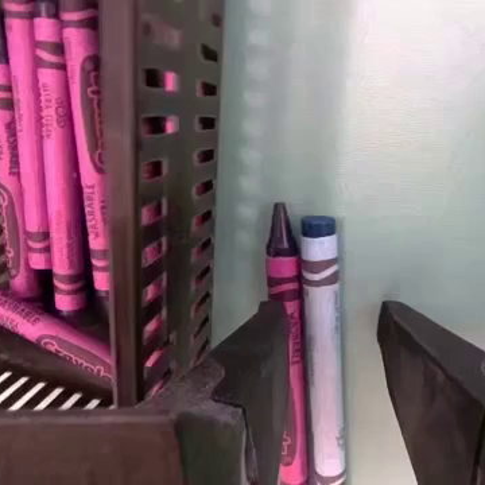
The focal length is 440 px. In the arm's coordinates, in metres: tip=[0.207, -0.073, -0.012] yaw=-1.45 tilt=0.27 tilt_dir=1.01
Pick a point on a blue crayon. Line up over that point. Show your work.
Blue crayon: at (322, 352)
Where the gripper would land: (337, 323)
Gap right in the picture: about -0.003 m
Gap up in the picture: about -0.007 m
Picture right, in the arm's axes = (cos(yaw), sin(yaw)) = (cos(-1.45), sin(-1.45)) = (0.121, -0.993)
Picture up, in the arm's axes = (-sin(yaw), cos(yaw)) = (0.993, 0.121)
Move = gap right * picture right + gap up * picture up = -0.003 * (0.121, -0.993) + (-0.007) * (0.993, 0.121) = (-0.007, 0.002) m
Target = tip + move = (0.207, -0.073) + (-0.007, 0.002) = (0.200, -0.071) m
Length of the move = sqrt((-0.007)^2 + 0.002^2) = 0.007 m
Lined up before the move (within 0.02 m)? 0.007 < 0.02, so yes
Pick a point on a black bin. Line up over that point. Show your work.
Black bin: at (165, 202)
Where the gripper would land: (337, 323)
Gap right in the picture: about -0.028 m
Gap up in the picture: about 0.032 m
Picture right, in the arm's axes = (cos(yaw), sin(yaw)) = (cos(-1.45), sin(-1.45)) = (0.121, -0.993)
Picture up, in the arm's axes = (-sin(yaw), cos(yaw)) = (0.993, 0.121)
Move = gap right * picture right + gap up * picture up = -0.028 * (0.121, -0.993) + 0.032 * (0.993, 0.121) = (0.028, 0.032) m
Target = tip + move = (0.207, -0.073) + (0.028, 0.032) = (0.235, -0.041) m
Length of the move = sqrt(0.028^2 + 0.032^2) = 0.043 m
Lined up before the move (within 0.02 m)? 0.043 >= 0.02, so no
